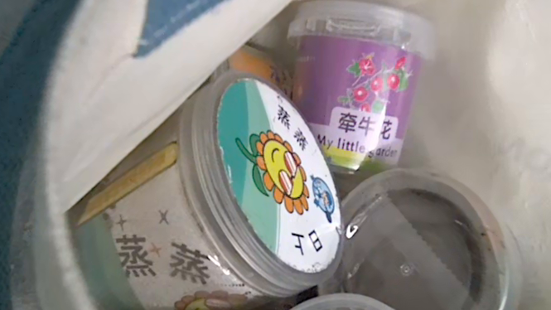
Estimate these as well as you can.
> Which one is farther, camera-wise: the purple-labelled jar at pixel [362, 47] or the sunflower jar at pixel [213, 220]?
The purple-labelled jar
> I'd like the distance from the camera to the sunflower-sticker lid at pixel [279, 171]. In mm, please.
Approximately 217 mm
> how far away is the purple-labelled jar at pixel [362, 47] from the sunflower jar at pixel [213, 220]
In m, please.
Approximately 0.102 m
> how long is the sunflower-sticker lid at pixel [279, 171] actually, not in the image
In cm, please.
Approximately 7.5 cm
